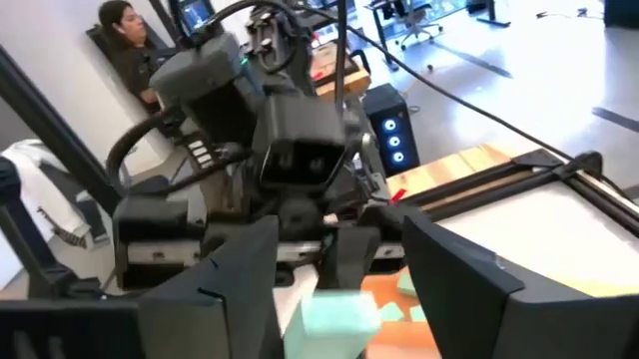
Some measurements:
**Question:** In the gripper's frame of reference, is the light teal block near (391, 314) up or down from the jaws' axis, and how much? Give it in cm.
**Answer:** down: 27.7 cm

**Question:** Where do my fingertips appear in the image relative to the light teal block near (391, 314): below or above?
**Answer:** above

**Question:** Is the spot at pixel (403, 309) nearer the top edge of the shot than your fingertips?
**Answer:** nope

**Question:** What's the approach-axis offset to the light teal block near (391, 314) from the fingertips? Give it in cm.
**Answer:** 25.5 cm

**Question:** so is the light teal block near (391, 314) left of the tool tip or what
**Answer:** nope

